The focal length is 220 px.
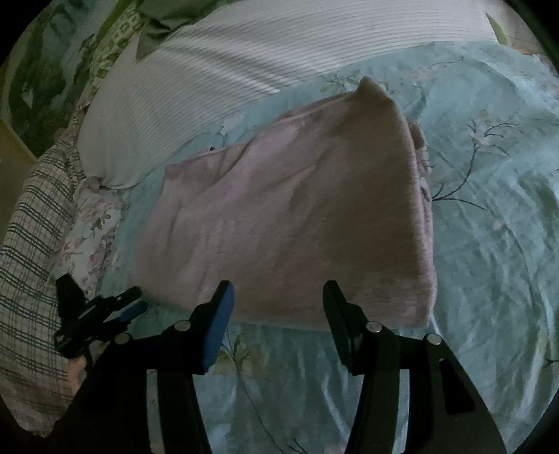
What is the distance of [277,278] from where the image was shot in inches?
7.43

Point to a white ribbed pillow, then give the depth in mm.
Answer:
(245,63), 346 mm

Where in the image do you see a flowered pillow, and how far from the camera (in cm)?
(94, 217), 53.3 cm

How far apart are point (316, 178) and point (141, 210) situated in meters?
0.517

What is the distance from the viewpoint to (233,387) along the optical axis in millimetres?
164

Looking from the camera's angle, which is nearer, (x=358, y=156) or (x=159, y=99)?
(x=358, y=156)

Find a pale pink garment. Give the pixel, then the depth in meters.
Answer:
(290, 217), 0.210 meters

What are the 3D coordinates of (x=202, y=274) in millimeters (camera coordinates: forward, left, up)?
(245, 91, -50)

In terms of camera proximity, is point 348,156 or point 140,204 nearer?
point 348,156

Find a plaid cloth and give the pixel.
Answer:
(28, 227)

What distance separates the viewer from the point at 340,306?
0.090 meters

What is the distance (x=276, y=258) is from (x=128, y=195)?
2.304 feet

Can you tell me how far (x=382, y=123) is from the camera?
171 mm

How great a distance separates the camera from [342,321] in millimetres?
81

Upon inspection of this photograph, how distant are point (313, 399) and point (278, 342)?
2.30 inches

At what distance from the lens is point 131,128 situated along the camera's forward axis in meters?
0.435

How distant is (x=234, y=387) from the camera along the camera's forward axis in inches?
6.47

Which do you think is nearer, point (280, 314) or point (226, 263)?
point (280, 314)

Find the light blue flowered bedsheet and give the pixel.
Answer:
[489,244]

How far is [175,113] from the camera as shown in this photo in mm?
433

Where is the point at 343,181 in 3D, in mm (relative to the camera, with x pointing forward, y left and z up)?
(186, -60, 46)

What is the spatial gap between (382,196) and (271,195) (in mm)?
123
